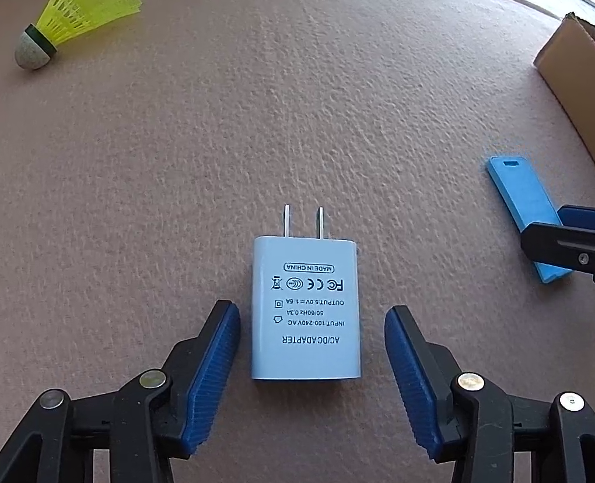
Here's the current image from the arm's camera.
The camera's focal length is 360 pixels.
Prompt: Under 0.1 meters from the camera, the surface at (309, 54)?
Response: no

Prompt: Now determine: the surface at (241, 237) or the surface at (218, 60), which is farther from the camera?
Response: the surface at (218, 60)

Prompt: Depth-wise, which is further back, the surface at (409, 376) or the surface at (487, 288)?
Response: the surface at (487, 288)

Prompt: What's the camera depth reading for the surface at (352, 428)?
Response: 0.120 meters

